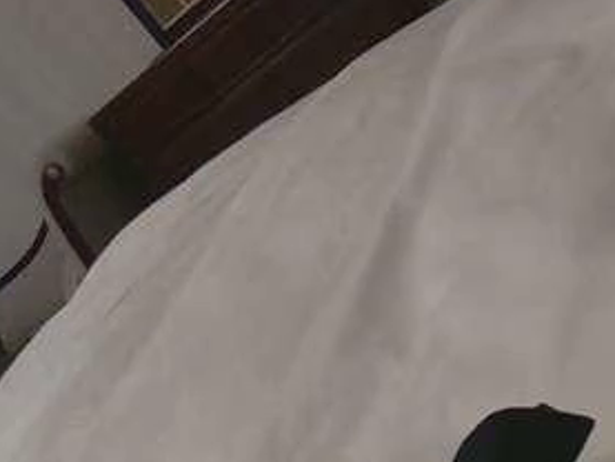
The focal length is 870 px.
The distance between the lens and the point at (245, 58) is 2.93 metres.
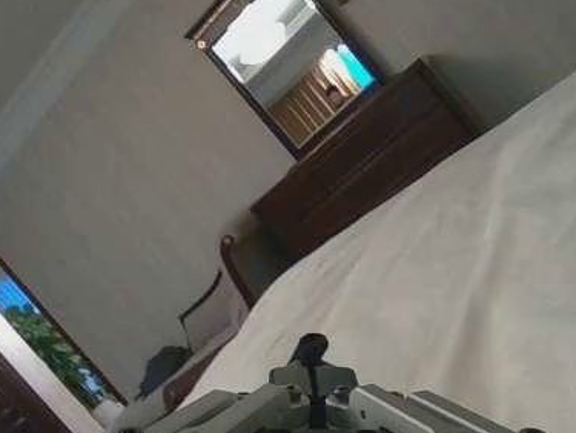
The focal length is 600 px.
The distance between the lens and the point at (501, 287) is 0.48 metres.
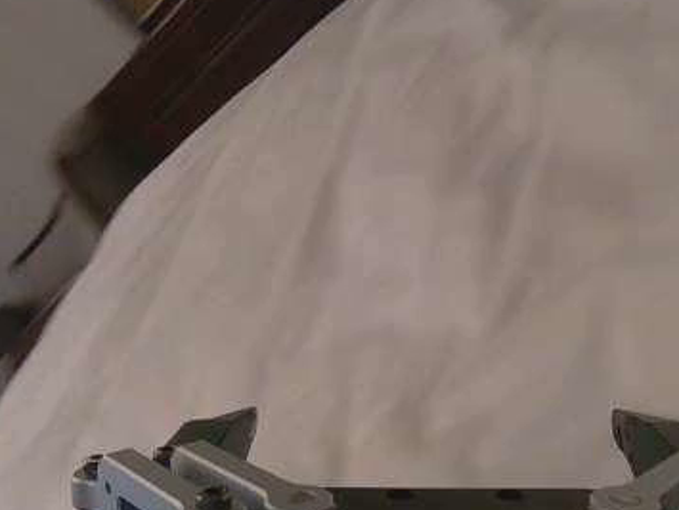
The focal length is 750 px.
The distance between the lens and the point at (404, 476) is 0.29 metres.
